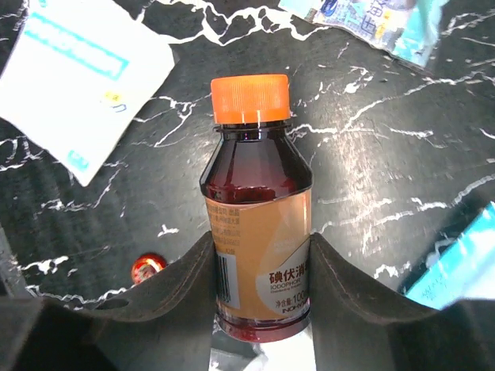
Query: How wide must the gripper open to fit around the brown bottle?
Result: 0.038 m
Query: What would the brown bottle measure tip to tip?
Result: 0.098 m
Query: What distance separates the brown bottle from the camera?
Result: 0.116 m
